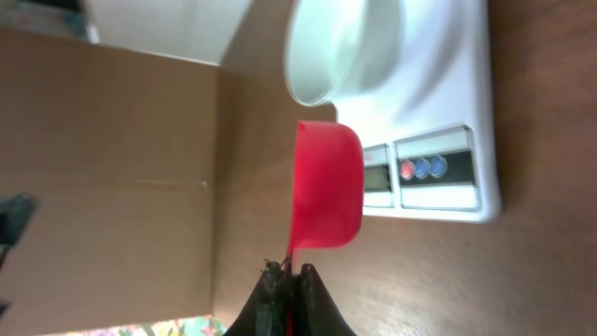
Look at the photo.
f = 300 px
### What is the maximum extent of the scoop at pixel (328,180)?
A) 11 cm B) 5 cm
B

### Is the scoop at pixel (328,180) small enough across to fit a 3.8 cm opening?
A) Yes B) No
A

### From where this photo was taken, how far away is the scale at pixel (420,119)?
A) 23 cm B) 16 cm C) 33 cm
A

